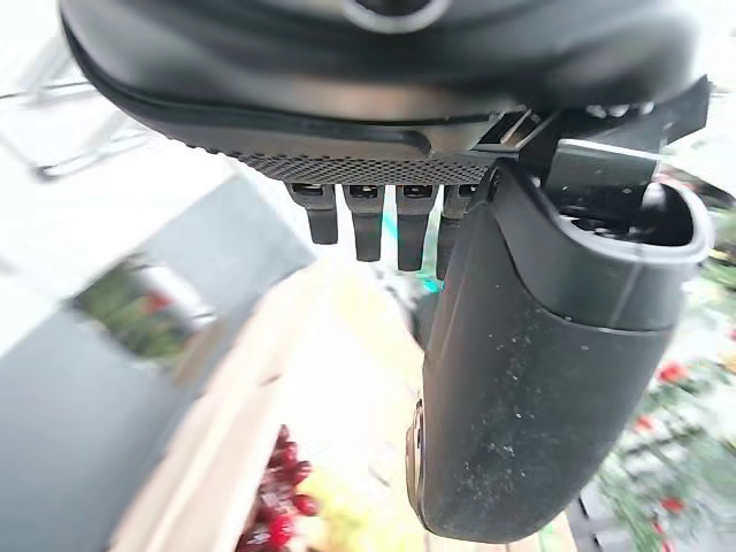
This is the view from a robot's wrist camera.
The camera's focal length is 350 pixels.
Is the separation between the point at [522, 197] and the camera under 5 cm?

no

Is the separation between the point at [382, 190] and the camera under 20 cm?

yes

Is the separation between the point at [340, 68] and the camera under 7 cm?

yes

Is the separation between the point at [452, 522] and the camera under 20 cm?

yes

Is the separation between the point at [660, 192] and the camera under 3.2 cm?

no

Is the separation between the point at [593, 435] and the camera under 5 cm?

no

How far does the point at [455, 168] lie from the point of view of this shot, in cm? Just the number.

8

